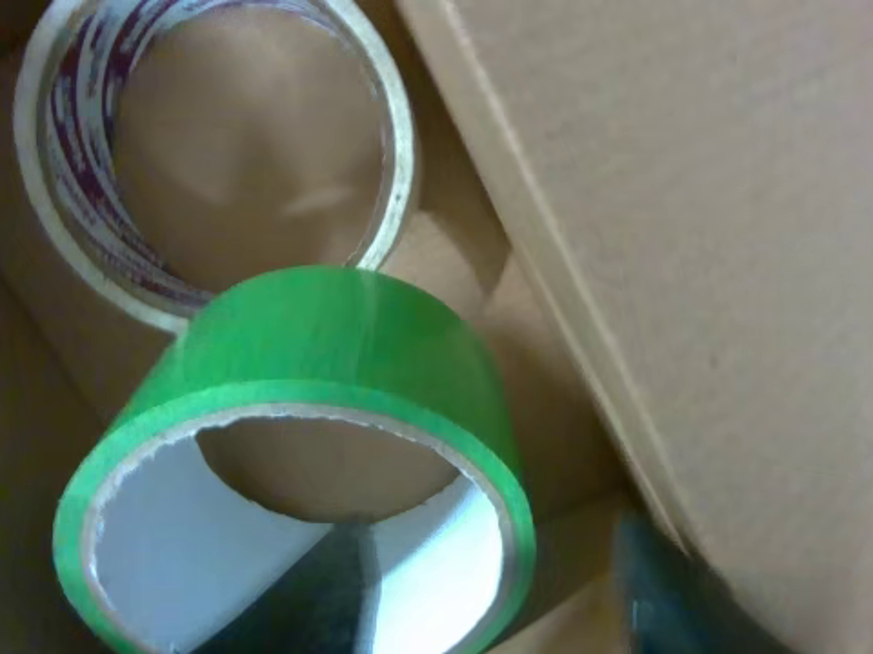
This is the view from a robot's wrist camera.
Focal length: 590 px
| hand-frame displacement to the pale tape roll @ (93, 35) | Left: 97 mm, up: 76 mm, forward: 83 mm |
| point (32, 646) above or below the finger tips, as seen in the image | Below |
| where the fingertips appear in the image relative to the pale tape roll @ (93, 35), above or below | Below |
